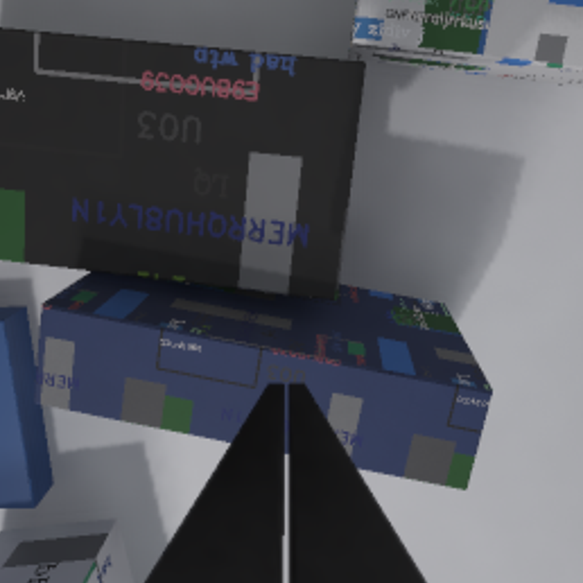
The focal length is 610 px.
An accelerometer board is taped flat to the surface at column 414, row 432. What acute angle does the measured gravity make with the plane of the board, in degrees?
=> 90
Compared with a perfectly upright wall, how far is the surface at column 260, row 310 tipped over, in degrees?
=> 0
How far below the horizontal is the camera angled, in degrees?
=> 73
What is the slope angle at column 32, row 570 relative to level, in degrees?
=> 90
